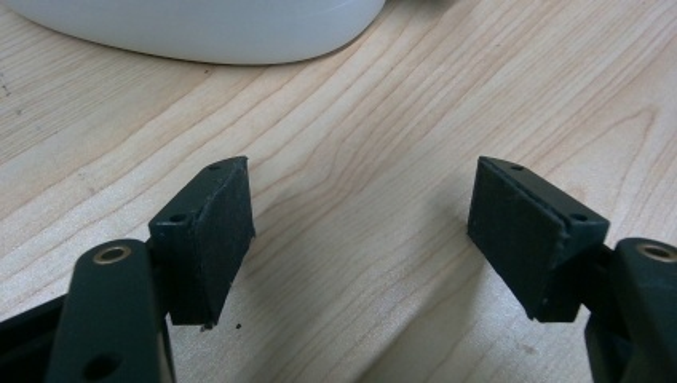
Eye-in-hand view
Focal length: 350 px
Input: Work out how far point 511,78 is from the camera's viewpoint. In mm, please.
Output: 133 mm
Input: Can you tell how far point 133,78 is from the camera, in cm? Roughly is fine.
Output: 13 cm
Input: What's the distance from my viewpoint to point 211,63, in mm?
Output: 134 mm
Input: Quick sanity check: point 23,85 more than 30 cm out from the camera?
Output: no
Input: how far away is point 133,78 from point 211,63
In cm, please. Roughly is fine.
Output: 3 cm
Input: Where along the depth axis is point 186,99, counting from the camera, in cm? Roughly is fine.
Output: 13 cm
